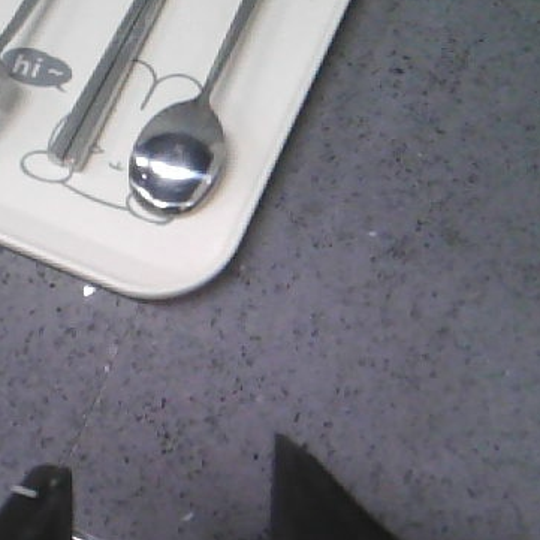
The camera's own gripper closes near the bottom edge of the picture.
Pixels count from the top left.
How much distance separates the camera from the thin shiny utensil handle at (244, 12)?
a. 33 cm b. 61 cm
Answer: a
Relative to the gripper, is the thin shiny utensil handle at (244, 12) on the left?
a. Yes b. No
Answer: b
